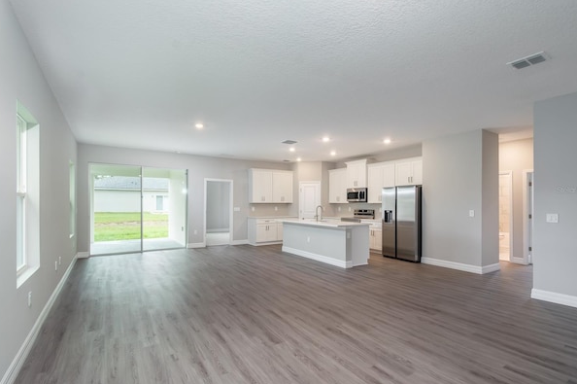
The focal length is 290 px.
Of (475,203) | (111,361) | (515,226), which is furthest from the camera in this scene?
(515,226)

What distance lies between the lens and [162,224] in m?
10.8

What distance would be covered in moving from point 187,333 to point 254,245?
5974mm

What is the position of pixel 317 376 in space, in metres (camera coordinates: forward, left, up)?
(2.23, -0.22, -1.42)

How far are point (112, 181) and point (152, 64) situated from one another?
6944 mm

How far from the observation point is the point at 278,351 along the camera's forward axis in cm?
260

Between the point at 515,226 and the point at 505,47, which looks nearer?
the point at 505,47

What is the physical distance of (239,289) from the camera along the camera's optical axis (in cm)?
444

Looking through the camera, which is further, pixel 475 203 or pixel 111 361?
pixel 475 203

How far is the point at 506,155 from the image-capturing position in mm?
6810

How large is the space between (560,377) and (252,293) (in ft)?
10.8

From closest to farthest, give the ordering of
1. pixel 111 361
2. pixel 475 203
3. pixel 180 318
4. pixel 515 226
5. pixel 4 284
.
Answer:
1. pixel 4 284
2. pixel 111 361
3. pixel 180 318
4. pixel 475 203
5. pixel 515 226

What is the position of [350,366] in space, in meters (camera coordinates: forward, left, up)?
(2.38, -0.50, -1.42)

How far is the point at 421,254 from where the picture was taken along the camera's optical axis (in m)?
6.56

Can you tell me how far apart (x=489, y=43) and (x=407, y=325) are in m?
2.86

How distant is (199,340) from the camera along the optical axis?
2.76 metres

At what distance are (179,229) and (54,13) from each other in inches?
320

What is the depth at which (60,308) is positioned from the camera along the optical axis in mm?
3535

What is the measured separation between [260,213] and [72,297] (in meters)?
6.13

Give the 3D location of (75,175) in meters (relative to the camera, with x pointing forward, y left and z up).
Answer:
(6.52, 4.93, 0.38)

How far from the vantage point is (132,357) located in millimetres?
2454

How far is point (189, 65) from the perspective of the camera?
9.64ft

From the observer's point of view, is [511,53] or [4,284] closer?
[4,284]
